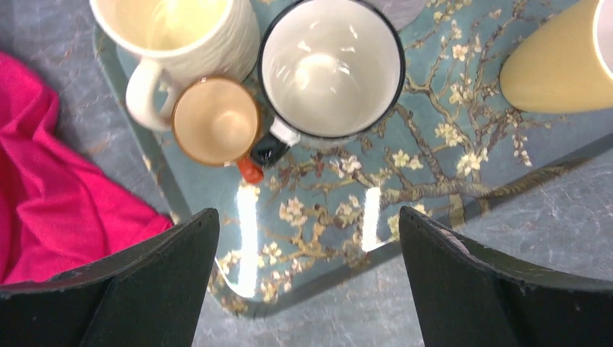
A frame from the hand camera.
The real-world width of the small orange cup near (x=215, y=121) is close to 0.062 m.
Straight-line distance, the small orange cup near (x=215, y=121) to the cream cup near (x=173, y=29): 0.087 m.
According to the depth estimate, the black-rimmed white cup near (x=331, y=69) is 0.278 m from the camera.
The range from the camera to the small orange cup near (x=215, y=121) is 0.267 m.
